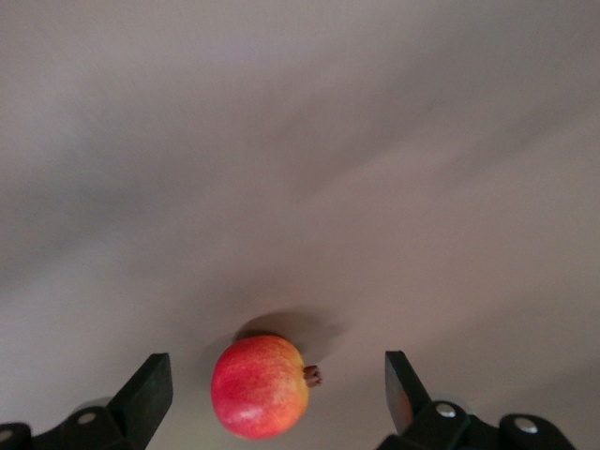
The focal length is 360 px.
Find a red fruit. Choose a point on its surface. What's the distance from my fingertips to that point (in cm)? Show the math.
Where the fingertips would meet: pixel (278, 358), depth ~ 16.4 cm
Red fruit: pixel (259, 388), depth ~ 26.0 cm
Forward = object depth - fingertip depth = 26.0 - 16.4 = 9.6 cm
Right of the fingertips ~ -2.0 cm
Down from the fingertips ~ 5.7 cm
Total distance = sqrt(forward**2 + right**2 + down**2) = sqrt(9.6**2 + (-2.0)**2 + 5.7**2) = 11.3 cm
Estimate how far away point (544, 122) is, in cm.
23.5
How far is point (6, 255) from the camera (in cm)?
25.3
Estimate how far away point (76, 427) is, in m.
0.099
